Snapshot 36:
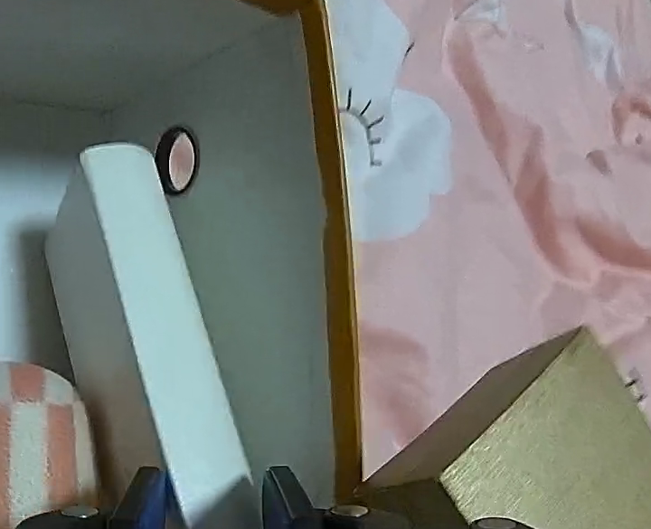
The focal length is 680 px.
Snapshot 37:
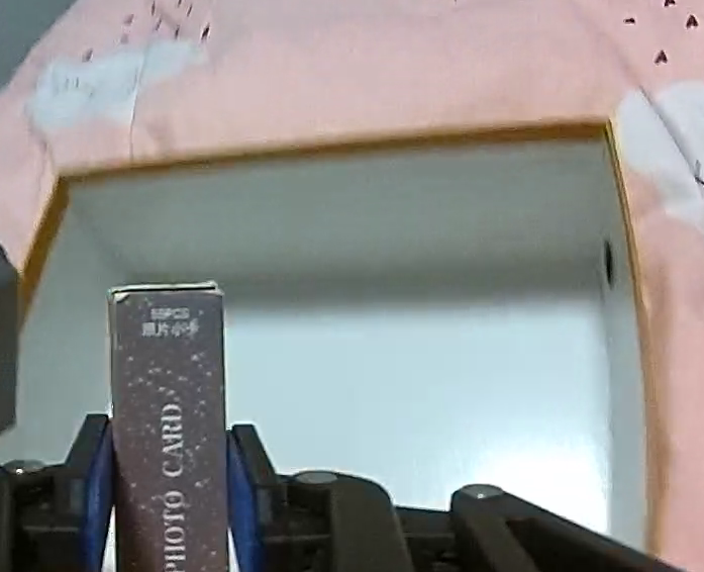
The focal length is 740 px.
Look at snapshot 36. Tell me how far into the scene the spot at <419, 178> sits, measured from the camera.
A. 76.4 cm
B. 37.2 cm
B. 37.2 cm
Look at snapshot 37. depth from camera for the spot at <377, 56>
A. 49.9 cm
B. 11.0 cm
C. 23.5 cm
A. 49.9 cm
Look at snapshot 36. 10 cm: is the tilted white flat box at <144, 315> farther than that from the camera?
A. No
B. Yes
B. Yes
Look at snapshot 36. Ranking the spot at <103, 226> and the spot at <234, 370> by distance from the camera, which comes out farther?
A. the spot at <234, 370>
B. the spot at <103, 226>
A. the spot at <234, 370>
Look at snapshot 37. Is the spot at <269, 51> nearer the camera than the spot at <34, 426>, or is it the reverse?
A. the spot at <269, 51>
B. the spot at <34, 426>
B. the spot at <34, 426>
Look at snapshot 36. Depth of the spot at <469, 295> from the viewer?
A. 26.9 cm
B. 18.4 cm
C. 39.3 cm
C. 39.3 cm
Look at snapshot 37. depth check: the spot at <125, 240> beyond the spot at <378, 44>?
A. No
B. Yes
A. No
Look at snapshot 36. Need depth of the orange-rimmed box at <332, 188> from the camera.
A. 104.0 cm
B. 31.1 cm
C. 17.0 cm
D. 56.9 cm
C. 17.0 cm
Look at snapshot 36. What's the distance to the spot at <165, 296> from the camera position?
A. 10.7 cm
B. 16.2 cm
B. 16.2 cm
